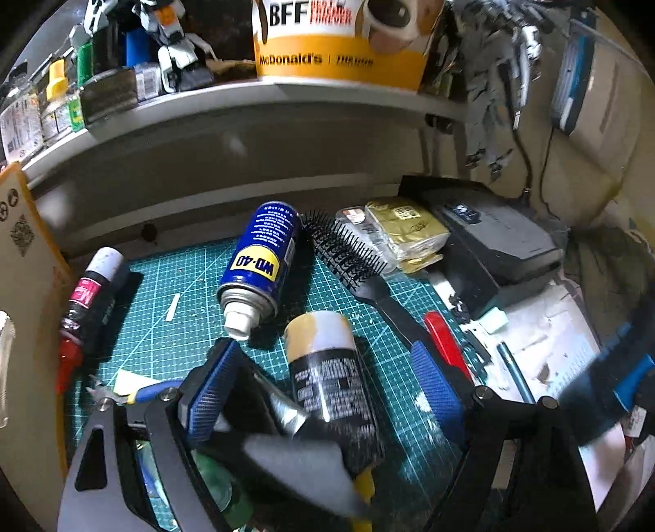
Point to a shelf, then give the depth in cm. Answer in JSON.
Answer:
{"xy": [245, 97], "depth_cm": 13.1}

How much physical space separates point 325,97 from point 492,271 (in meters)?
0.178

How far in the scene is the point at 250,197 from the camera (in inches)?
10.02

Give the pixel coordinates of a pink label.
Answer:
(87,302)

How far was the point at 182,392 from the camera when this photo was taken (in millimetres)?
70

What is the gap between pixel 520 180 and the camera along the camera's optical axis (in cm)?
21.4

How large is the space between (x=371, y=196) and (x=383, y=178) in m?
0.043

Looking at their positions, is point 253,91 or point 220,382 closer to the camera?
point 220,382

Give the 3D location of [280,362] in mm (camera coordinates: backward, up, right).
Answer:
(-156, -57, -30)

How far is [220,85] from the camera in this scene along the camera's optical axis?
4.97 inches

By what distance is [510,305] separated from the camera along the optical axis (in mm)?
188

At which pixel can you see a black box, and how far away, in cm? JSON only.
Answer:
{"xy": [491, 240], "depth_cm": 18.2}

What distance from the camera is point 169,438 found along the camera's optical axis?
1.91 inches

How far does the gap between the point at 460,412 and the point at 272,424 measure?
0.249ft

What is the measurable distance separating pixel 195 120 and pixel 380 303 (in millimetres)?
244

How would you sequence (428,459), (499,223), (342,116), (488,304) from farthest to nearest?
1. (342,116)
2. (499,223)
3. (488,304)
4. (428,459)

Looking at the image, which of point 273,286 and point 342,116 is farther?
point 342,116

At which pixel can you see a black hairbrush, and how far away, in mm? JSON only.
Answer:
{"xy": [355, 262], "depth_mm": 211}

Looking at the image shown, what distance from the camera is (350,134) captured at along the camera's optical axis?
259 millimetres

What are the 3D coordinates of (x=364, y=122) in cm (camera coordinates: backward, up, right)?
(-25.4, 17.7, 4.4)

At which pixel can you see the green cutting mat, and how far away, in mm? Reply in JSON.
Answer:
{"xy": [184, 328], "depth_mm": 163}

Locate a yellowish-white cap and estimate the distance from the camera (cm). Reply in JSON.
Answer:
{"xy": [319, 334], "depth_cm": 12.8}

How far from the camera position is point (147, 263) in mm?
200
